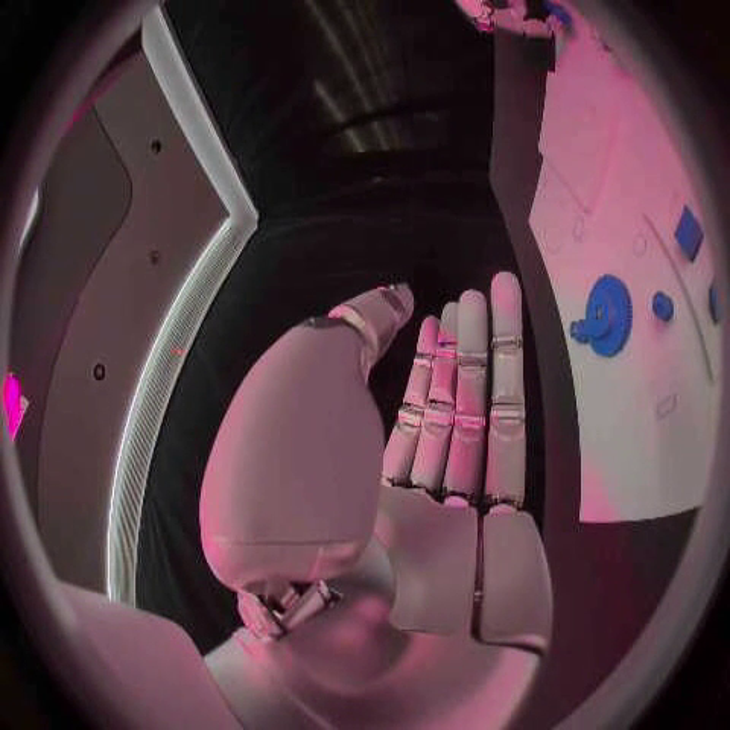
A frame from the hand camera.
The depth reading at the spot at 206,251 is 42.0in.
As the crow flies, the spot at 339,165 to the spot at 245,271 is 30.9in.
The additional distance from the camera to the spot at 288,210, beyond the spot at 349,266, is 16.8in.
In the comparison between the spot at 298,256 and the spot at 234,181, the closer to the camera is the spot at 298,256.
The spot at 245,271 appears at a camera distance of 43.6in.
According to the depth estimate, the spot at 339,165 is 40.3in from the camera.
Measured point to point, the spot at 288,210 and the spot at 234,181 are 20.7in apart.
